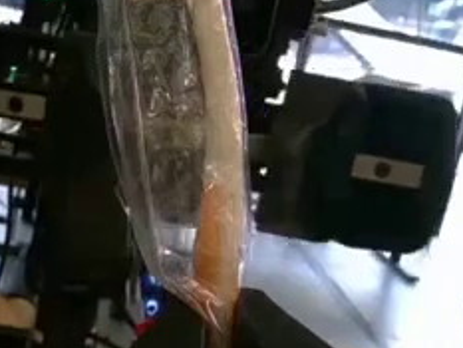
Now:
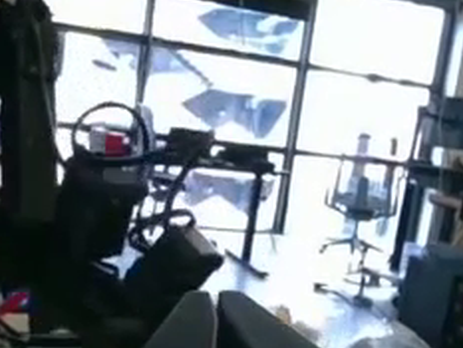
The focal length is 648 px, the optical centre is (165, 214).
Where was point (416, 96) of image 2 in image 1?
out of view
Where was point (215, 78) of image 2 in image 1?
[377, 63]
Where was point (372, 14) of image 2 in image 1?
out of view
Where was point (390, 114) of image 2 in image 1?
out of view
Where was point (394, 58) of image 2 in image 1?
out of view
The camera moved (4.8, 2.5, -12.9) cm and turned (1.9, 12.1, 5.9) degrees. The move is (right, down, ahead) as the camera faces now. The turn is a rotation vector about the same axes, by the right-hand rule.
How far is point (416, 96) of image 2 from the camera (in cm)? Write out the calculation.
In image 1: out of view, so can't triangulate
Estimated depth: about 506.9 cm
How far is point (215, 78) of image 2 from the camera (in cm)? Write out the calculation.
In image 1: (377, 63)
Lens distortion: small
With the camera's turn undone = (377, 63) rotated by (-1.9, -12.1, -5.9) degrees = (218, 78)
Parallax in x = 218 - 215 = 3 px, too small to triangulate
Estimated depth: about 489.1 cm
